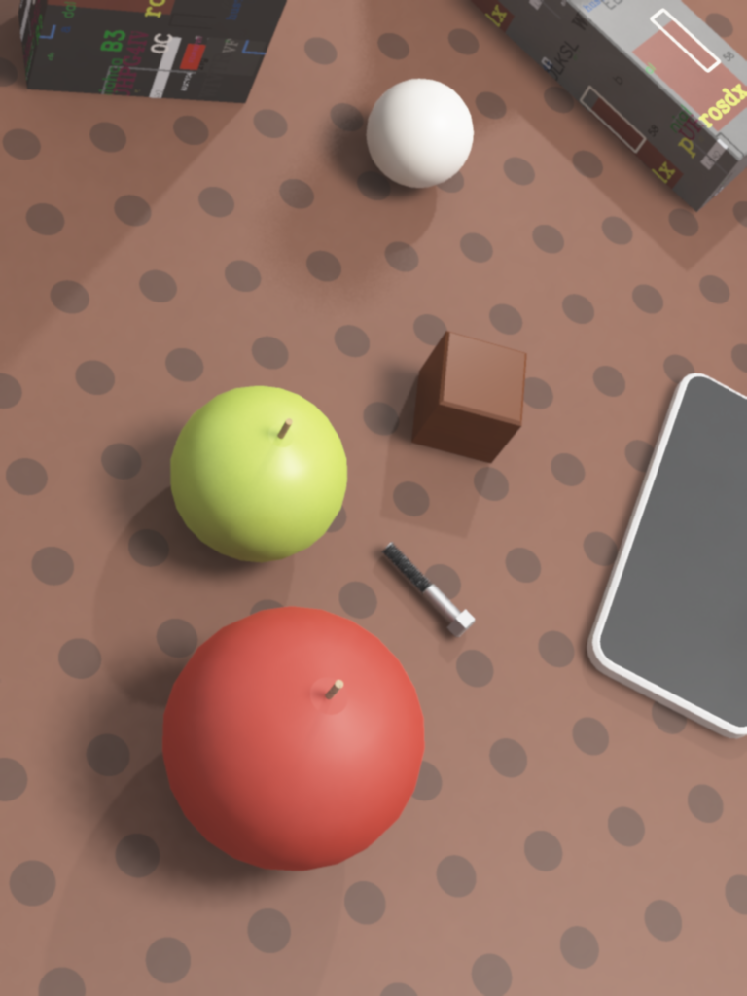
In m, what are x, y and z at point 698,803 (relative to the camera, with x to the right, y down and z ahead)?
(0.118, 0.111, 0.642)

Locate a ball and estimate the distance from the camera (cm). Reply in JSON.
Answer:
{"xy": [419, 133], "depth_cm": 69.3}

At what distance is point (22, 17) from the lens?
0.693 meters

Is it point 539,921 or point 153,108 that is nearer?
point 539,921

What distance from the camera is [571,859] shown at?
2.021 feet

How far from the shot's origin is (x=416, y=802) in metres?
0.607

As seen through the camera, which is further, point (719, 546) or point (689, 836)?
point (719, 546)

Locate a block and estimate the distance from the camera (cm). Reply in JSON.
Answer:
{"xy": [469, 397], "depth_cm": 65.0}

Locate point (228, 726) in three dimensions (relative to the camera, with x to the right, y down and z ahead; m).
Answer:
(-0.043, 0.068, 0.526)

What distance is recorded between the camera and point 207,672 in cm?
53.8

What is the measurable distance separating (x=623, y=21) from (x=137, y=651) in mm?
352

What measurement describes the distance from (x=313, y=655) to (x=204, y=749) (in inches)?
1.69

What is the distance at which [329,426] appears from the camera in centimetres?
60.6

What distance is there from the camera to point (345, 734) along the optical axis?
0.527 metres

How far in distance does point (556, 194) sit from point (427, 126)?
0.084 metres

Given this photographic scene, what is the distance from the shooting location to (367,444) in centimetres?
66.5

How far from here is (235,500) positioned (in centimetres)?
58.4

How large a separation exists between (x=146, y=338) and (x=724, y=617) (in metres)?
0.241

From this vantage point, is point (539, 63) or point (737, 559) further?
point (539, 63)
